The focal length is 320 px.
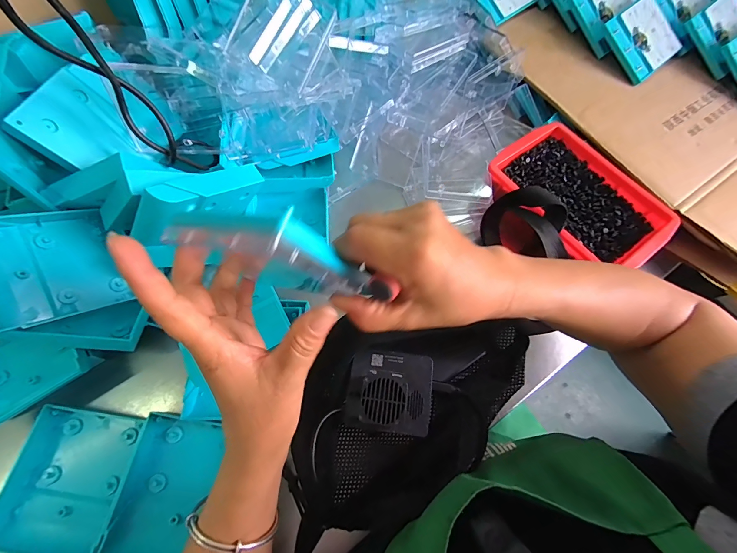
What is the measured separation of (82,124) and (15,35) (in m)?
0.118

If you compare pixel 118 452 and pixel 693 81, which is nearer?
pixel 118 452

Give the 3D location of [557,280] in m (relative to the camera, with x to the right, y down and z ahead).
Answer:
(0.141, 0.003, 0.241)

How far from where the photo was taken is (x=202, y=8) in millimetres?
392

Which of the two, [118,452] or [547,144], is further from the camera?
[547,144]

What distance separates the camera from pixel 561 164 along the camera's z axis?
0.430 meters

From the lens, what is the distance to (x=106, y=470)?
1.037 ft

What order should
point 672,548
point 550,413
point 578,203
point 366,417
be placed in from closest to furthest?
point 672,548 → point 366,417 → point 578,203 → point 550,413

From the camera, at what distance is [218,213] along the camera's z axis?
33.5 cm

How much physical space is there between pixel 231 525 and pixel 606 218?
49.4 cm

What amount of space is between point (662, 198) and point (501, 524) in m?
0.430

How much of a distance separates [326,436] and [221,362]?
168mm

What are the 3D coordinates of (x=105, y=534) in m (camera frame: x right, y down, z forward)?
(-0.228, 0.223, 0.279)

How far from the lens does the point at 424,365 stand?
0.312m

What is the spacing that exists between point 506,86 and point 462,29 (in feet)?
0.319

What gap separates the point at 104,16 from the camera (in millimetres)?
424

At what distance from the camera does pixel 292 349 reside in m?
0.184

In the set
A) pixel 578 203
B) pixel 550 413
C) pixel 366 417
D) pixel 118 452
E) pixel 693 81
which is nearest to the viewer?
pixel 366 417

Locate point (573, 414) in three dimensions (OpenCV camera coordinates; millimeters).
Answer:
(677, 456, 1067)

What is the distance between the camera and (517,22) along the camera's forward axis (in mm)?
509

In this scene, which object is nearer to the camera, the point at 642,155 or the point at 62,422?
the point at 62,422

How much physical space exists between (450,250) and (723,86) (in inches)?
24.00

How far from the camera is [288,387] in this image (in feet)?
0.622
